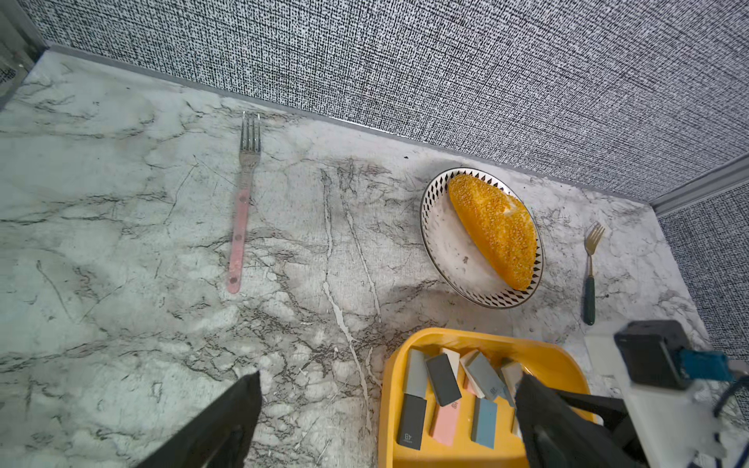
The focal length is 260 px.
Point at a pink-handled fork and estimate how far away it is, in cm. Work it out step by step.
Location: (248, 142)
Opposite edges: (237, 292), (253, 116)
Size in the image = √((253 - 237)² + (292 - 116)²) = 177 px
True size ≈ 22.2 cm
Depth = focal length × true size / size in the image = 260 × 22.2 / 177 = 32.6 cm
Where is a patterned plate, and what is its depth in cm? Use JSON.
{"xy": [461, 264], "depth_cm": 36.8}
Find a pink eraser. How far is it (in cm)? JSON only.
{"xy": [446, 413], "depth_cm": 28.5}
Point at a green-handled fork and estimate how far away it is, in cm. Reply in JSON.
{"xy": [597, 233], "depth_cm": 50.3}
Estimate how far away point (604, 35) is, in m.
0.34
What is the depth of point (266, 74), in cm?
36.5
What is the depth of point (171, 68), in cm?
34.5
